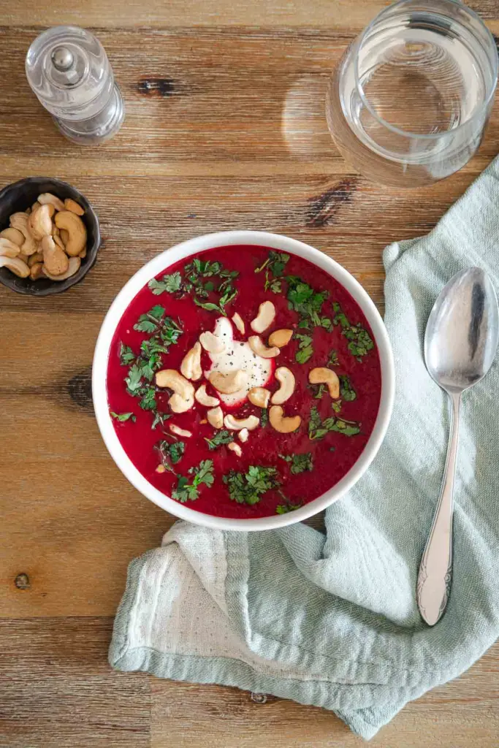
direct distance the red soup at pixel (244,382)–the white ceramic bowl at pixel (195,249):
3in
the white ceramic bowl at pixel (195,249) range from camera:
21in
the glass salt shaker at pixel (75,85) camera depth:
21in
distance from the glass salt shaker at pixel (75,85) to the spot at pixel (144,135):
2in
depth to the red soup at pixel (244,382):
22in
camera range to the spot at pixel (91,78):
21in
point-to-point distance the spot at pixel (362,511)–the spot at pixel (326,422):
2in
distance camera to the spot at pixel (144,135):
23in
